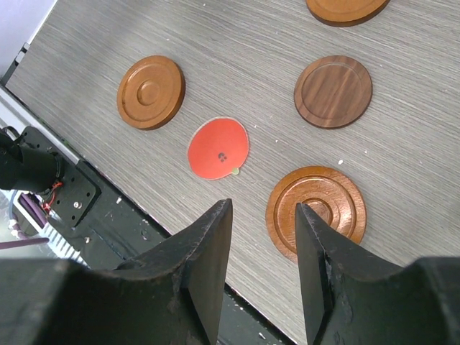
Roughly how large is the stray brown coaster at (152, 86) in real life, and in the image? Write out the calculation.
Actual size ≈ 10.8 cm
Edge pixels: (139, 128), (163, 56)
Size in pixels = √((163 − 139)² + (128 − 56)²) = 76 px
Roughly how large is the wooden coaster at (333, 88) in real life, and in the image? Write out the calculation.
Actual size ≈ 8.9 cm
Edge pixels: (294, 92), (371, 92)
Size in pixels = 371 − 294 = 77 px
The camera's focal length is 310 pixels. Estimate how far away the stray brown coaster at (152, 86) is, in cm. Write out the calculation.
Distance from the camera = focal length × actual size / size in pixels = 310 × 10.8 / 76 = 44.1 cm
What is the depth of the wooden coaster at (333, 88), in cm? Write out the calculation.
Distance from the camera = focal length × actual size / size in pixels = 310 × 8.9 / 77 = 35.8 cm
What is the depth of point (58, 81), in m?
0.517
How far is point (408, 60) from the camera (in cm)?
34.5
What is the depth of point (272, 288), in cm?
34.8
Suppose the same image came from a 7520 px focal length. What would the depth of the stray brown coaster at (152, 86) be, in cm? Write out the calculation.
Distance from the camera = focal length × actual size / size in pixels = 7520 × 10.8 / 76 = 1068.6 cm
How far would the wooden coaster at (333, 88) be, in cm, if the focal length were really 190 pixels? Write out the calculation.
Distance from the camera = focal length × actual size / size in pixels = 190 × 8.9 / 77 = 22.0 cm
